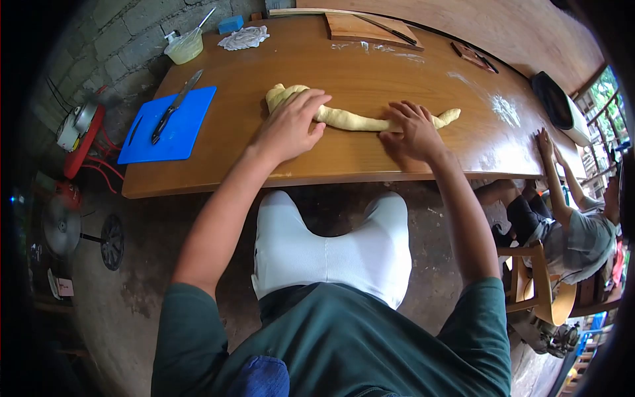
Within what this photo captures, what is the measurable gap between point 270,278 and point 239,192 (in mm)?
331

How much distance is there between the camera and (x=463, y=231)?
296 millimetres

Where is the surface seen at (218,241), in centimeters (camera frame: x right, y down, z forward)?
(-16.3, 6.4, 27.2)

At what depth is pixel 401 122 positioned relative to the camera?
1.246 feet

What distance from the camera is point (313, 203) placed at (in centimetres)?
112.6

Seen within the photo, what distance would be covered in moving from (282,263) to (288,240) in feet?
0.235

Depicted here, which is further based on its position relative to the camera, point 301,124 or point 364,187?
point 364,187

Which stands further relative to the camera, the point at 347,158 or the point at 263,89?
the point at 263,89

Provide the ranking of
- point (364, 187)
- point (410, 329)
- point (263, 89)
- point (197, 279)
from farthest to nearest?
point (364, 187), point (263, 89), point (410, 329), point (197, 279)

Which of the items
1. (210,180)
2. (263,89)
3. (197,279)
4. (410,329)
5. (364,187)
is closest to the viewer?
(197,279)

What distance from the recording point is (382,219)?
62.1 cm

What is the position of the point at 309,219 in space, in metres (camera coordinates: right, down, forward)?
(-0.091, 0.112, 1.115)

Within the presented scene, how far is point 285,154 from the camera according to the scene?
1.022 ft

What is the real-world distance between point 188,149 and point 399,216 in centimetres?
63.7

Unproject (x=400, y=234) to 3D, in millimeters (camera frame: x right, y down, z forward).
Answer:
(234, 110, 607)

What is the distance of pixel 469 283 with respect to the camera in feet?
0.908

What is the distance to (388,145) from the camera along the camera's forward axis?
40.4 cm

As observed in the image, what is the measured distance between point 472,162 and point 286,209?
1.911 ft

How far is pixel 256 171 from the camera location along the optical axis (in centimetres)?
29.5

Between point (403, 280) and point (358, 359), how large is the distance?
0.429 metres

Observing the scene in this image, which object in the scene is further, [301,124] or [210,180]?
[210,180]

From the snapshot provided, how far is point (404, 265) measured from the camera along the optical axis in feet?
1.937

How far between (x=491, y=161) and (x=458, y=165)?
0.867ft
